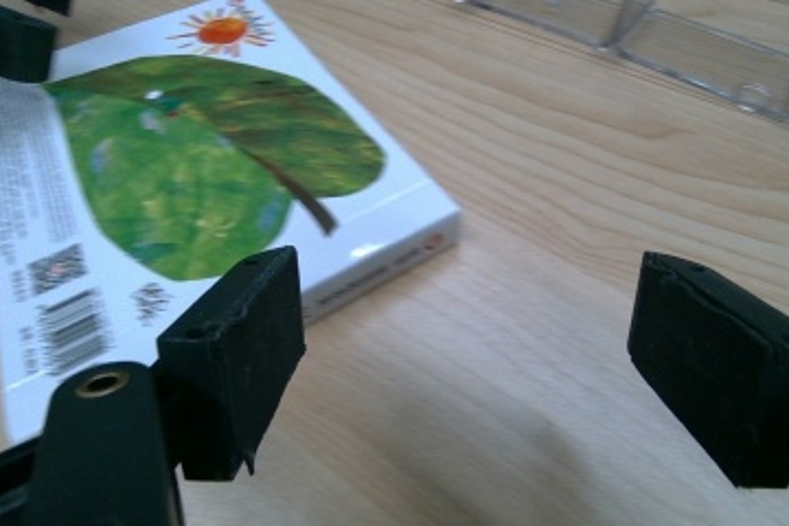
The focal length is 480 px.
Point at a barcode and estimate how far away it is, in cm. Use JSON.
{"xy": [73, 327], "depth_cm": 12.8}
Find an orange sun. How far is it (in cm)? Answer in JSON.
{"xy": [231, 27], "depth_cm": 21.4}
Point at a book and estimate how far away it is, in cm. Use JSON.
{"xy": [193, 154], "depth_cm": 16.6}
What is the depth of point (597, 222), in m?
0.163
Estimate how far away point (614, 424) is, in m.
0.125
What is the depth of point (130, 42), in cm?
21.0
